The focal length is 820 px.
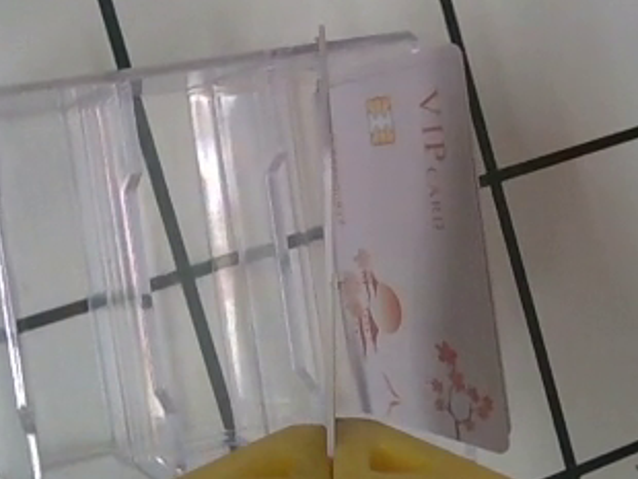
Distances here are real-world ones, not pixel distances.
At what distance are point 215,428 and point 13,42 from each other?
4.93 inches

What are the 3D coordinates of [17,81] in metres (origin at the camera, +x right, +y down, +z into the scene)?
(-0.085, -0.044, 0.224)

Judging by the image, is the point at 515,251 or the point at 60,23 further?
the point at 515,251

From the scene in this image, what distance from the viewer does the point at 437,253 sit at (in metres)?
0.185

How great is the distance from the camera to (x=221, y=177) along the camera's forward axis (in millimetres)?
238

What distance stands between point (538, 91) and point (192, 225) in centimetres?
11.7

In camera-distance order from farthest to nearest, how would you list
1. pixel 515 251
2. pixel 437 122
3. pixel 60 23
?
pixel 515 251, pixel 60 23, pixel 437 122

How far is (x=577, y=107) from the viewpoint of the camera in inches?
10.27

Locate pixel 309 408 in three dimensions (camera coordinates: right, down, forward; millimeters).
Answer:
(-3, 50, 249)

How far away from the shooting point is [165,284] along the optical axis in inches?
9.32

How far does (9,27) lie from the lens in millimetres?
222

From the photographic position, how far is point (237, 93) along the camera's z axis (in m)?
0.237

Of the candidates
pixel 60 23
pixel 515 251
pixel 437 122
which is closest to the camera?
pixel 437 122

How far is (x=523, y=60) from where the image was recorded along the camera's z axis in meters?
0.256

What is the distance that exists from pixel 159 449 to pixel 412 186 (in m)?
0.113

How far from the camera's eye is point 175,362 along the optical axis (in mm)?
239

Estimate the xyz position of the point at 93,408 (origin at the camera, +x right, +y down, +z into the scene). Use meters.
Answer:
(-0.064, 0.048, 0.235)

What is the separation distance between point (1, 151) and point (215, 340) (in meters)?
0.081

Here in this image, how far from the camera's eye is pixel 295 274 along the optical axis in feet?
0.804

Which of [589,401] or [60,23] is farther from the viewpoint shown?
[589,401]

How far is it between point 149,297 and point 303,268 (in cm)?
4.6

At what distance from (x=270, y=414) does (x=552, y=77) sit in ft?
0.451
